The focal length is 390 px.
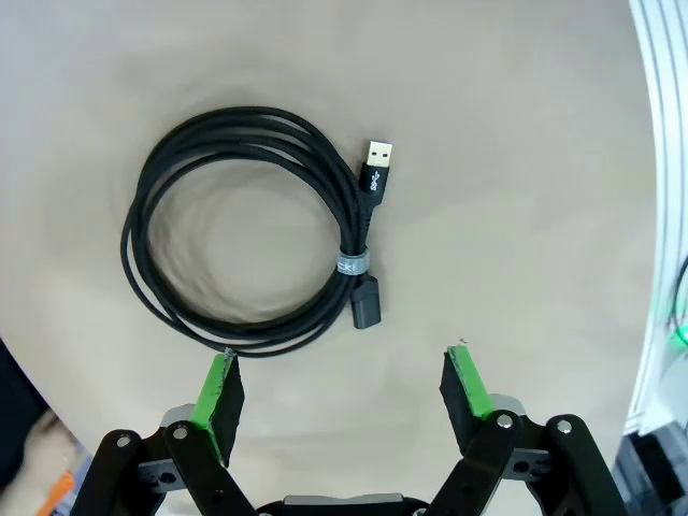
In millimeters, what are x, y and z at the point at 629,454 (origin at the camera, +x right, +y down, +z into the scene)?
(1264, 837, 1241)

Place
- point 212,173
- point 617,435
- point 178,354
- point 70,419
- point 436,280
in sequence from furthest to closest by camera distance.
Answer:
point 70,419 → point 617,435 → point 178,354 → point 436,280 → point 212,173

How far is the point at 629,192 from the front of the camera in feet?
0.648

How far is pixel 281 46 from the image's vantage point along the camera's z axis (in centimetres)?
17.9

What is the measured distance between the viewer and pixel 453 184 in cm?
20.6

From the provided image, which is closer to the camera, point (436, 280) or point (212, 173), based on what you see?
point (212, 173)

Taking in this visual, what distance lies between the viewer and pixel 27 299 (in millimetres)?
266

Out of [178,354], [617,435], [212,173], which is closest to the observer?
[212,173]

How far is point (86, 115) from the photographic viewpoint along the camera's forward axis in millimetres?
197

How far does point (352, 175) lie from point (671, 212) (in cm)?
40.9

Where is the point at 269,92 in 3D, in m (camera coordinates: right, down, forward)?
(-0.039, -0.091, 0.190)

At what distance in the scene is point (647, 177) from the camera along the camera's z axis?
0.628ft

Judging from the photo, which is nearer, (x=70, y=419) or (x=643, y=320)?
(x=643, y=320)

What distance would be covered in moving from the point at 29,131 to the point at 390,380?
0.319 metres

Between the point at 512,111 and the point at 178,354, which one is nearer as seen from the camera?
the point at 512,111

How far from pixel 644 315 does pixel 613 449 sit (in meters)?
0.183

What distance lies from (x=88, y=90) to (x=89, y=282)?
140 mm

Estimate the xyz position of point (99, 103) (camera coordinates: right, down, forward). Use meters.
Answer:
(-0.151, -0.099, 0.193)

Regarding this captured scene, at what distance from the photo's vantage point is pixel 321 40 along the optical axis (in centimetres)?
17.7

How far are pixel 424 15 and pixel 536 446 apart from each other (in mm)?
193

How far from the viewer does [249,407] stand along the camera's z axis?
0.294 metres

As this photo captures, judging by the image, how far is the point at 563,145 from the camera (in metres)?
0.191

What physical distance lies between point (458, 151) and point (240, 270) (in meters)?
0.147
